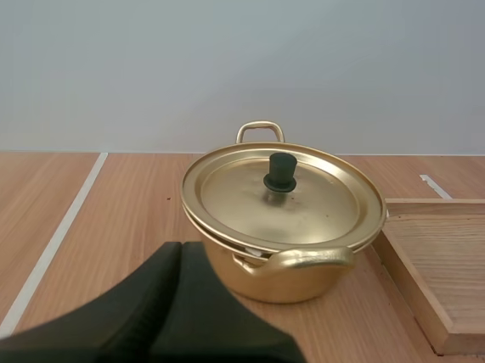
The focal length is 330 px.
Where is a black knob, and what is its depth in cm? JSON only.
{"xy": [279, 180], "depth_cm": 27.3}
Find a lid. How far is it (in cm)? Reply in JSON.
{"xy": [242, 192], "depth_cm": 28.0}
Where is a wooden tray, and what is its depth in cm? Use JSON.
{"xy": [429, 246], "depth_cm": 31.9}
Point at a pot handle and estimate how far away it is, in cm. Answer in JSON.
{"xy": [295, 259], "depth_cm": 19.2}
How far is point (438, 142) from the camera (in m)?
0.49
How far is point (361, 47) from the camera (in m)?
0.42
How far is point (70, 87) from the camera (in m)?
0.44
